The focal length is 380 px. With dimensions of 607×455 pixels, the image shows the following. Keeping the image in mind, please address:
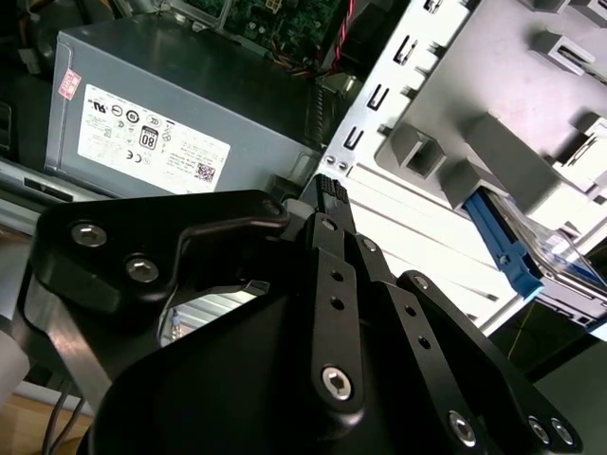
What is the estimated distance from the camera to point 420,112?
0.337 m

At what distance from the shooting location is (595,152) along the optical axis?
33.6 centimetres

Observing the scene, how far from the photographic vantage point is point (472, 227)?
41.1 centimetres

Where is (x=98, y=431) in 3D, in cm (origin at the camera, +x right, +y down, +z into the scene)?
(-2.7, 2.7, 4.9)

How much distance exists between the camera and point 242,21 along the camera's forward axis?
290 millimetres

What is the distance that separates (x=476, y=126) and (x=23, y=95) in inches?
15.00

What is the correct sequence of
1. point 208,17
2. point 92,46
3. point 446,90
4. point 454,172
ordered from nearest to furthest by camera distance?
1. point 92,46
2. point 208,17
3. point 446,90
4. point 454,172

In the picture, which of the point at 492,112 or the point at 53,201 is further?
the point at 492,112

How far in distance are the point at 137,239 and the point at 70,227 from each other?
0.013 meters

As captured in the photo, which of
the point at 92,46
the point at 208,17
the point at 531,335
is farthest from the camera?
the point at 531,335

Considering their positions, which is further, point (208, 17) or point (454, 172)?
point (454, 172)

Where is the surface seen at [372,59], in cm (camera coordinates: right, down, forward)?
(3.3, -7.7, 17.3)

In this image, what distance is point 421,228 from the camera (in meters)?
0.415

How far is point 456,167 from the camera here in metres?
0.365

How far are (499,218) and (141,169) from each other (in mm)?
266

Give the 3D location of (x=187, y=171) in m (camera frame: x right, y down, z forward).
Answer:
(-0.064, -0.031, 0.211)

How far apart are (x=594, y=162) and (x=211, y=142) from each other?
0.347 m

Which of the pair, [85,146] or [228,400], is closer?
[228,400]

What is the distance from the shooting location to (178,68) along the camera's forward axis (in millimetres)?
203

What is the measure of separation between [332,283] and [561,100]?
1.132ft

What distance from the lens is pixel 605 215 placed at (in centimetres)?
39.3

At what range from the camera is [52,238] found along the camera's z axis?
70 mm

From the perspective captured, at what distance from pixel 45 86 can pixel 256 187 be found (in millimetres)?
237
